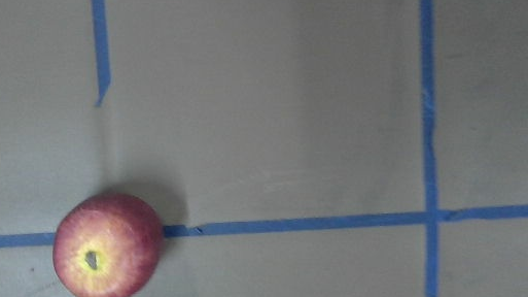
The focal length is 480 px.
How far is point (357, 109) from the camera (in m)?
0.360
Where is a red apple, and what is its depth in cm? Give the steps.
Pixel: (110, 238)
Edges: (54, 249), (161, 249)
Apparent size = 161 - 54 = 107 px
True size ≈ 7.2 cm
Distance = focal length × true size / apparent size = 480 × 7.2 / 107 = 32.3 cm
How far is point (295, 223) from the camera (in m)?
0.371
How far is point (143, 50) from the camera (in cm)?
35.8
